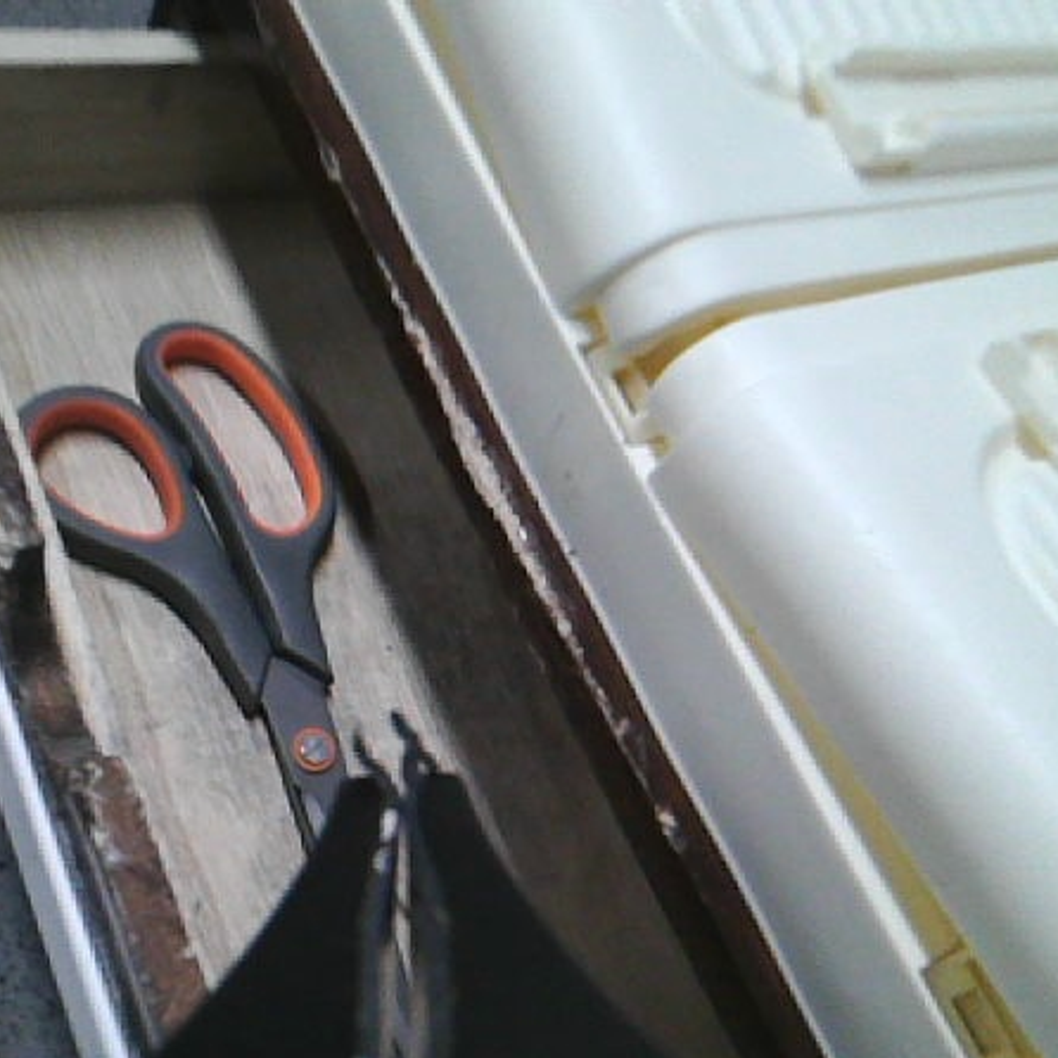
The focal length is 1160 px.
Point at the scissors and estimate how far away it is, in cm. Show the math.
Location: (233, 570)
Edge pixels: (137, 394), (345, 765)
Size in the image = √((345 - 137)² + (765 - 394)²) = 425 px
True size ≈ 10.6 cm
Depth = focal length × true size / size in the image = 1160 × 10.6 / 425 = 28.9 cm
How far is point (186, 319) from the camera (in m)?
0.310
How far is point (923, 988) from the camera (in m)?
0.176
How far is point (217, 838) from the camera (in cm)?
25.5
